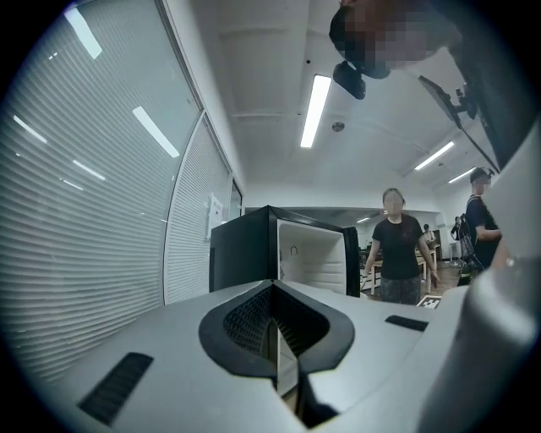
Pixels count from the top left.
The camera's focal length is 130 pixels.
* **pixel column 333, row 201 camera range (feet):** 9.8
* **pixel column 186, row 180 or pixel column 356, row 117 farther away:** pixel column 356, row 117
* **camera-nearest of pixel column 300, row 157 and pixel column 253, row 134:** pixel column 253, row 134
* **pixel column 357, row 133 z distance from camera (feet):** 7.5
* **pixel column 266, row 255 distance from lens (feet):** 0.7
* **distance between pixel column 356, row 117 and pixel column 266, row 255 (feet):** 10.8
